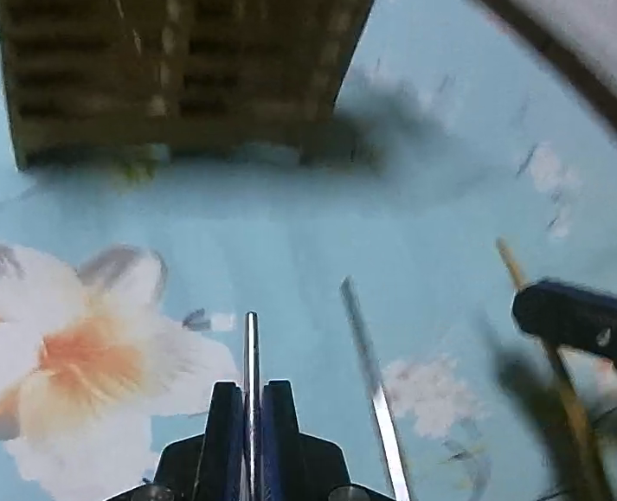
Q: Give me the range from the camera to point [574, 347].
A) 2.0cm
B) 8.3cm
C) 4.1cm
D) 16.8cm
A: D)
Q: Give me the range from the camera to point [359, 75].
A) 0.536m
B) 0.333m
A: B)
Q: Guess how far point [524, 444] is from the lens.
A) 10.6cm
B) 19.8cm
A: B)
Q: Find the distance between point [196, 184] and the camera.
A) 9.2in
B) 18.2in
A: A)
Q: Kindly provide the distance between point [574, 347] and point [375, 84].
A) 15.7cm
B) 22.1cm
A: B)
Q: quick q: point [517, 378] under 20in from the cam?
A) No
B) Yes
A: B)
